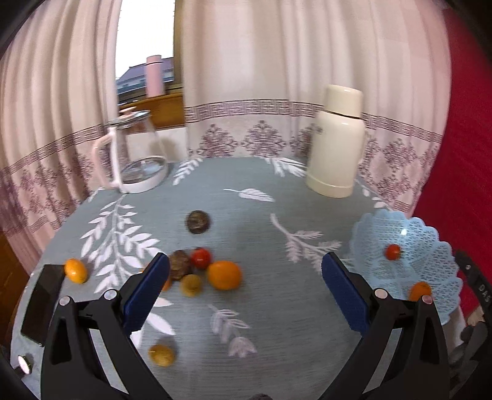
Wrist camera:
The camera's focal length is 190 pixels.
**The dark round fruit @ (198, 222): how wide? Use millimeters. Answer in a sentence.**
The width across the dark round fruit @ (198, 222) works out to 44 mm.

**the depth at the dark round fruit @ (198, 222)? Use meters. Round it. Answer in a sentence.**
Relative to the camera, the dark round fruit @ (198, 222) sits at a depth of 0.30 m.

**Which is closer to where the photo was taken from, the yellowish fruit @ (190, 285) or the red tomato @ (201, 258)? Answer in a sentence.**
For the yellowish fruit @ (190, 285) versus the red tomato @ (201, 258), closer to the camera is the yellowish fruit.

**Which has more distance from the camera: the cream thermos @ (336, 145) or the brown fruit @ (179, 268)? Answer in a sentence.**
Of the pair the brown fruit @ (179, 268) and the cream thermos @ (336, 145), the one farther out is the cream thermos.

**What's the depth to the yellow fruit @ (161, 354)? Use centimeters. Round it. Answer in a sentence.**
From where the picture was taken, the yellow fruit @ (161, 354) is about 13 cm away.

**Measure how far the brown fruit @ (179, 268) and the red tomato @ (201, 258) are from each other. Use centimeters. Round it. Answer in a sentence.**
distance from the brown fruit @ (179, 268) to the red tomato @ (201, 258) is roughly 3 cm

